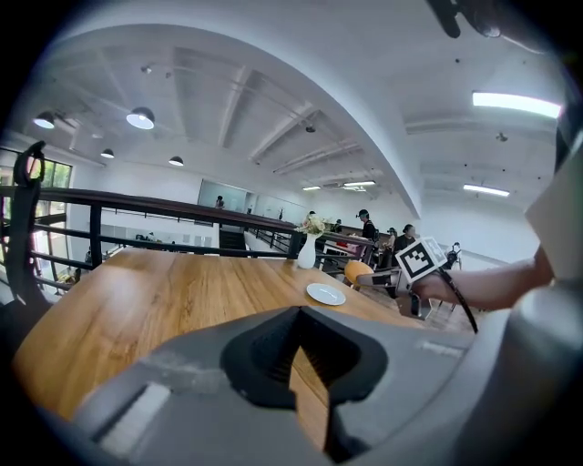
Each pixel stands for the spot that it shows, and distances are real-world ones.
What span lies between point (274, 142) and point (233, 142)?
1815 millimetres

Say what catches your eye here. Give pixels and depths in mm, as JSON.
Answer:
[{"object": "plate", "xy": [324, 292], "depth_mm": 521}, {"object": "roll", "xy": [357, 271], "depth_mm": 361}]

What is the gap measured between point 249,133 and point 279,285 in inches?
200.45

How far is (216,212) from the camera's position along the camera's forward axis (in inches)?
27.13

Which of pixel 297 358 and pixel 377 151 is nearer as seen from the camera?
pixel 297 358

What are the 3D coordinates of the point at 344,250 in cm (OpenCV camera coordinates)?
(85.8, 26.5, 223.2)

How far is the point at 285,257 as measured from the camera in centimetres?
101.5

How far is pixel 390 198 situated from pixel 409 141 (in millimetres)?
2596

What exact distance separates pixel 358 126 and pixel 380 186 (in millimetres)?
4057

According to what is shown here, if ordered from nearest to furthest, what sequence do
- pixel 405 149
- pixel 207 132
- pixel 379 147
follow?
pixel 379 147, pixel 405 149, pixel 207 132

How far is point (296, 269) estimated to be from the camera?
0.73m

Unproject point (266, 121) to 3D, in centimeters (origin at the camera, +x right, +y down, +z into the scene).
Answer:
(-77.1, -320.3, 318.0)

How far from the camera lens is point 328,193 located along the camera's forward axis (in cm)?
593.9

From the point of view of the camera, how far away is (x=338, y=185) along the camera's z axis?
4.81 m

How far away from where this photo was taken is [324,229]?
2.396 ft

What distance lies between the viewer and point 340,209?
553.7 cm

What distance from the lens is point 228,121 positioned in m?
3.15

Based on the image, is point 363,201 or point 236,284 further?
point 363,201
